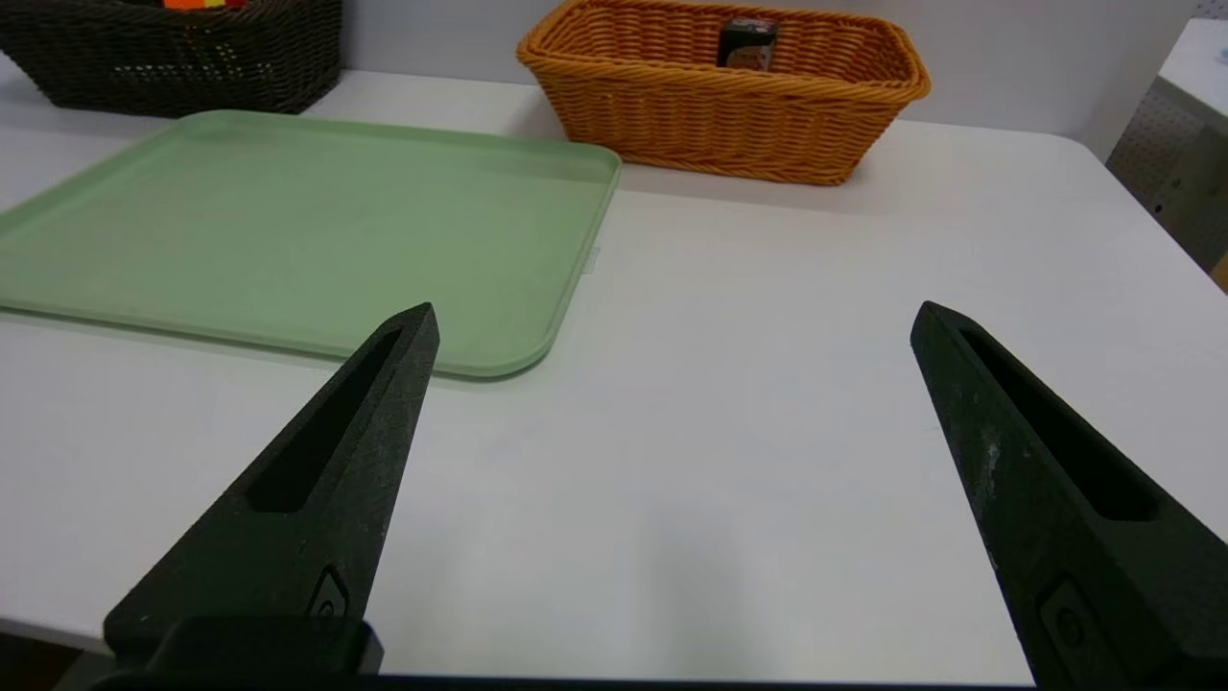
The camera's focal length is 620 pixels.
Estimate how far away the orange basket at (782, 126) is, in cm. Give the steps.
Actual span ≈ 25.5 cm
Edges: (536, 77), (907, 104)
Span in pixels = √((907 − 536)² + (104 − 77)²) = 372 px
Depth = focal length × actual span / span in pixels = 620 × 25.5 / 372 = 42.5 cm
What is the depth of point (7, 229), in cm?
40.1
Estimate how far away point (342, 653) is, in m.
0.054
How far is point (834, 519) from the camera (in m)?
0.258
